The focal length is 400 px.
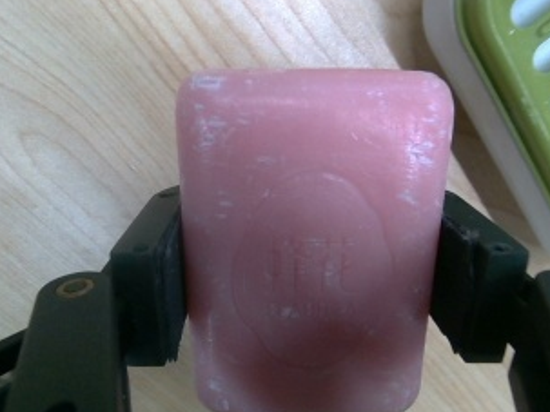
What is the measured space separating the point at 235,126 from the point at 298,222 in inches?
0.85

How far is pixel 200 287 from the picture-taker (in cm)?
8.2

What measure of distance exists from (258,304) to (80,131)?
0.298 ft

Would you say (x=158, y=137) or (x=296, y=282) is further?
(x=158, y=137)

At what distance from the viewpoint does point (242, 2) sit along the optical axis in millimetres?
123

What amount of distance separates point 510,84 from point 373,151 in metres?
0.060

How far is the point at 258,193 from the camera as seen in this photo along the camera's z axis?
0.075 m

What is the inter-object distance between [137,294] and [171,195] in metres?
0.031

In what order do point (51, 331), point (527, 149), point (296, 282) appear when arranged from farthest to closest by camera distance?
point (527, 149) > point (296, 282) > point (51, 331)

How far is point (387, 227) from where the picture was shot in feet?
0.249

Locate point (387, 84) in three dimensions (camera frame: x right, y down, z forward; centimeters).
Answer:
(2.0, -2.2, 7.0)

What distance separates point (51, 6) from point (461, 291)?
0.136m

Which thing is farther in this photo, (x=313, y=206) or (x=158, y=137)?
(x=158, y=137)

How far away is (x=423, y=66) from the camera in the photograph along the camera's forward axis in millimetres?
133

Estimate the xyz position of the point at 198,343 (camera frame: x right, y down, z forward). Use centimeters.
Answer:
(-1.7, 3.0, 8.7)

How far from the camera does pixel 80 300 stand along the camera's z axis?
0.215 ft

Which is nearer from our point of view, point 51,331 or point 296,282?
point 51,331

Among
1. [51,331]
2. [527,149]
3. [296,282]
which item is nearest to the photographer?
[51,331]

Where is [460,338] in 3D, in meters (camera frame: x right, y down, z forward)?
(0.037, 0.026, 0.078)

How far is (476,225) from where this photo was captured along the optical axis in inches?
3.13

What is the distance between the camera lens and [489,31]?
98 mm

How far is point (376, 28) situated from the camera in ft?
0.422
